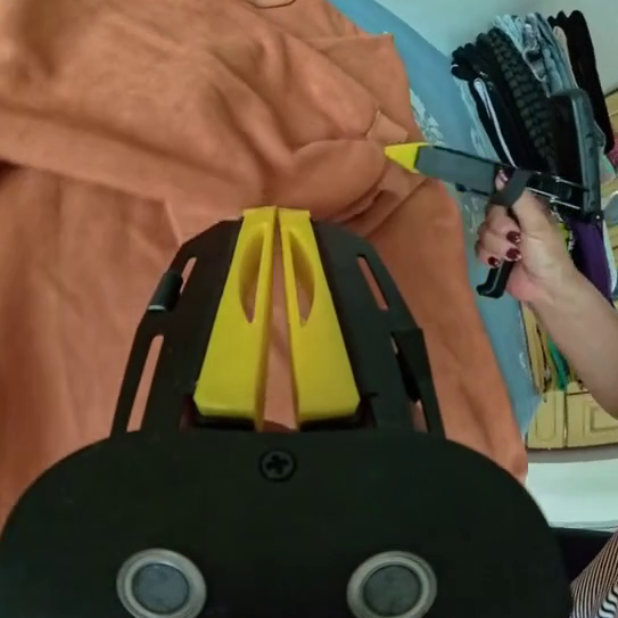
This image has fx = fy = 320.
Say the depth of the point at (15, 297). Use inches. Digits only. 7.7
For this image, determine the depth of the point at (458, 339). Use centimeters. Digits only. 61.4
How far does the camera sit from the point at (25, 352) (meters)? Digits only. 0.200
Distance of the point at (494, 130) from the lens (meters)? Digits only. 0.924
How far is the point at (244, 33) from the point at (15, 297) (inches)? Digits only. 16.6
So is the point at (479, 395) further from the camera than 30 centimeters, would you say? yes
